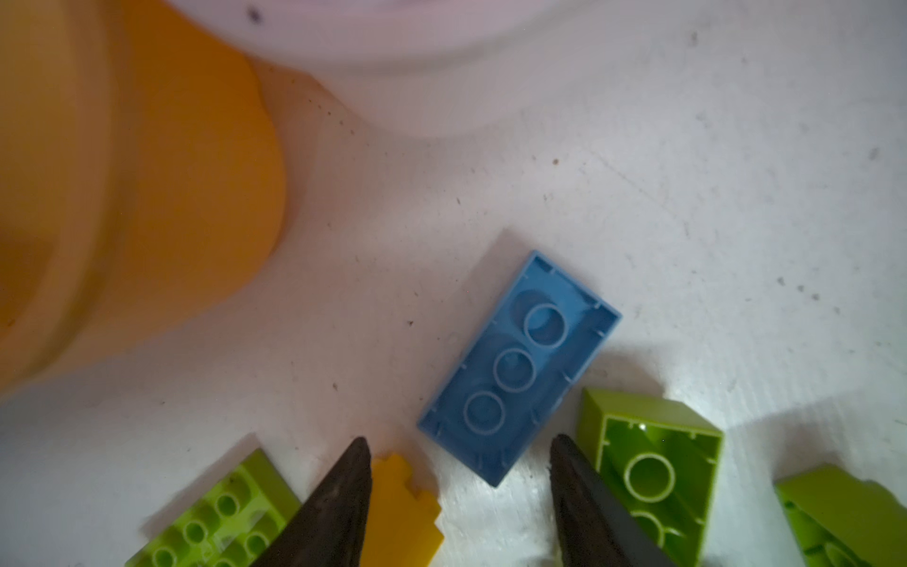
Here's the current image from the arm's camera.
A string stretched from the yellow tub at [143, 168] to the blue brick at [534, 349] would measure 0.100 m.
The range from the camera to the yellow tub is 0.053 m.
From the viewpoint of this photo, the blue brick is 0.103 m away.
